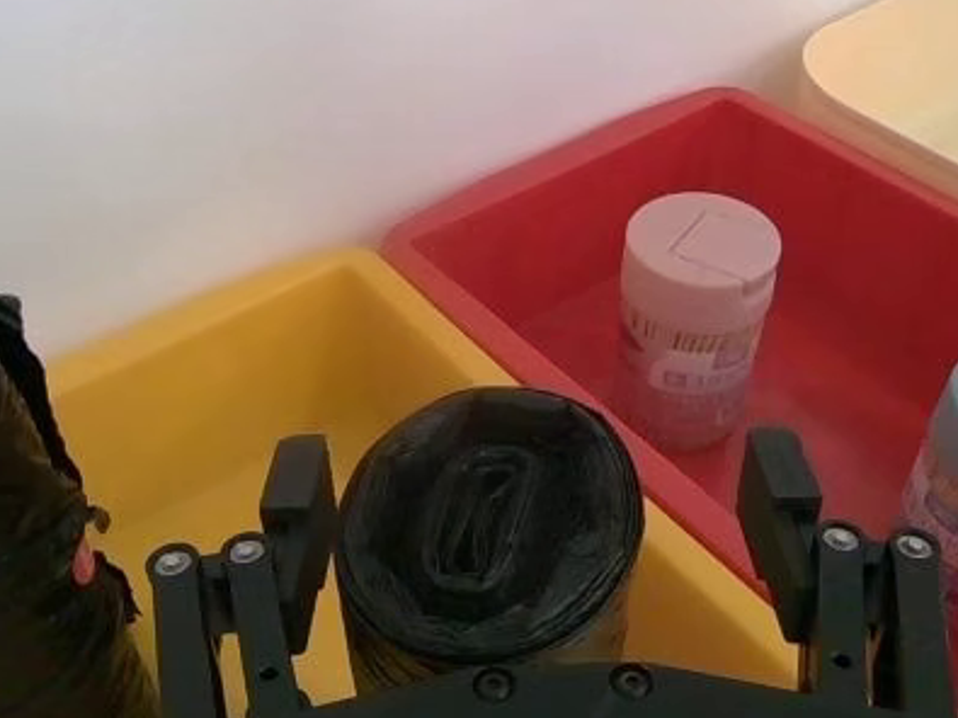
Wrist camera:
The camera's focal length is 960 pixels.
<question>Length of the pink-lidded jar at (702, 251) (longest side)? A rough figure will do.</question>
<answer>9 cm.</answer>
